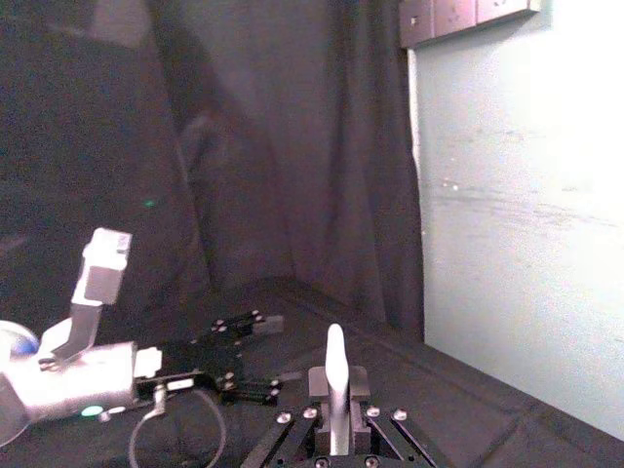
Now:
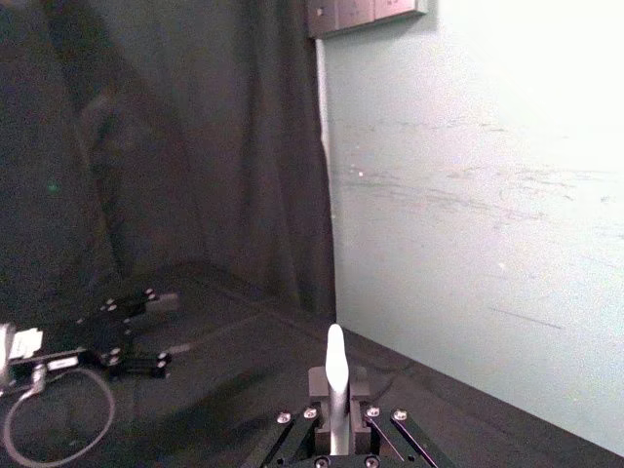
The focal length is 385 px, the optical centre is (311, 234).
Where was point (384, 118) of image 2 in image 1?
[484, 128]
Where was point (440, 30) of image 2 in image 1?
[553, 29]
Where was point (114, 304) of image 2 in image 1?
[224, 325]
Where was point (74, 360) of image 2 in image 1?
[190, 382]
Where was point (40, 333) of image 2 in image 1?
[160, 353]
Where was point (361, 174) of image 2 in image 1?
[456, 187]
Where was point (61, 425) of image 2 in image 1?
[170, 443]
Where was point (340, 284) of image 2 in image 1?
[429, 303]
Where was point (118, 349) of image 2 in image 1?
[231, 374]
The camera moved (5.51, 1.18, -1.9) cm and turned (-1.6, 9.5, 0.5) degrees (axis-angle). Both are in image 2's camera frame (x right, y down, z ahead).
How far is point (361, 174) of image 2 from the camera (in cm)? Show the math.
Same point in image 1: (456, 187)
Lens distortion: small
Without the rotation = (456, 187) rotated by (1.6, -9.5, -0.5) degrees = (387, 178)
Parallax in x = 387 − 361 = 26 px
Pixels from centre = 387 − 311 = 76 px
Depth = (focal length × move right − pixels from centre × move ahead) / parallax = (385 × 5.51 − 76 × (-1.9)) / 26 = (2121.35 − (-144.4)) / 26 = 2265.75 / 26 = 87.1 cm
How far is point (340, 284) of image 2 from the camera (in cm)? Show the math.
Same point in image 1: (429, 303)
Lens distortion: small
Without the rotation = (429, 303) rotated by (1.6, -9.5, -0.5) degrees = (362, 289)
Parallax in x = 362 − 340 = 22 px
Pixels from centre = 362 − 311 = 51 px
Depth = (focal length × move right − pixels from centre × move ahead) / parallax = (385 × 5.51 − 51 × (-1.9)) / 22 = (2121.35 − (-96.9)) / 22 = 2218.25 / 22 = 100.8 cm
